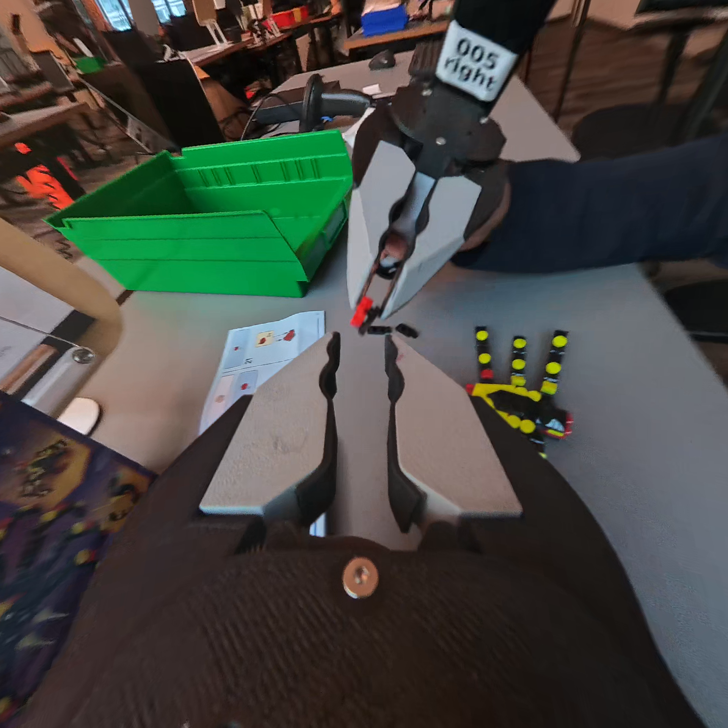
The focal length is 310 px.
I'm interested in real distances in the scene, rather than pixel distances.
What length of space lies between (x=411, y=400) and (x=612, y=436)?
180mm

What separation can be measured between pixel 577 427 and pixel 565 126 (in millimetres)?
2951

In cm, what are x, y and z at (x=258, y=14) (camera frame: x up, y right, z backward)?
(342.4, -103.7, -299.0)

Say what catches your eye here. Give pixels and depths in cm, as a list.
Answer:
- instruction sheet (260, 354): 29.1 cm
- green plastic bin (204, 220): 27.6 cm

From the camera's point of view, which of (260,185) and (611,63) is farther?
(611,63)

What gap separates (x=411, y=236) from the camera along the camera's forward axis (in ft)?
0.71

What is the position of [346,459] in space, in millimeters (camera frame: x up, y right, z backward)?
(-67, -12, -214)

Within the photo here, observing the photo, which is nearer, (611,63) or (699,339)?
(699,339)

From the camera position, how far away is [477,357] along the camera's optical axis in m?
0.25

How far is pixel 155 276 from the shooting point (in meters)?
0.37

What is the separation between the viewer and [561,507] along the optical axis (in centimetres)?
6.4

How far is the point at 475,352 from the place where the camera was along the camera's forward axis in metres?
0.26

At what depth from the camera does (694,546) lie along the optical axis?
0.15m

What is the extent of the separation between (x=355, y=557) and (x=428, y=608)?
0.01 metres

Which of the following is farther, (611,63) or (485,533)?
(611,63)

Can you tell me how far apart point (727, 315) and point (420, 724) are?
16.74 inches

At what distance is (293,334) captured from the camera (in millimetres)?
300

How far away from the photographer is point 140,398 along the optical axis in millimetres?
282
